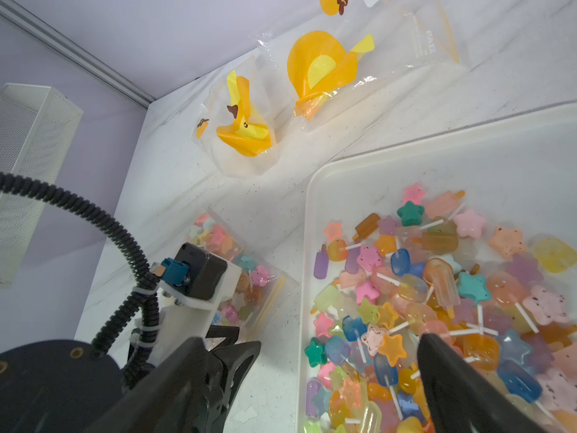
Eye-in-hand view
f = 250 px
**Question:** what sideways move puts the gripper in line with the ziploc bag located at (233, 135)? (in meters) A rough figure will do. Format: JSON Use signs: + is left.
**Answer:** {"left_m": 0.11}

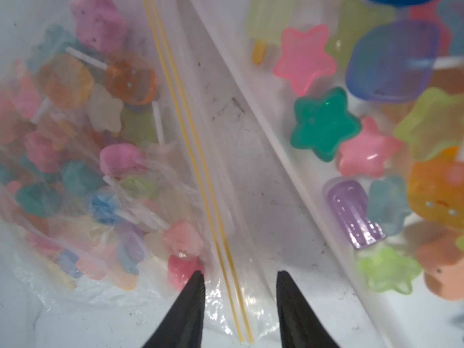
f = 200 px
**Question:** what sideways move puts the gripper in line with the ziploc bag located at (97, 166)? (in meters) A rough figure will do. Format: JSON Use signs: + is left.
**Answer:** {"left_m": 0.08}

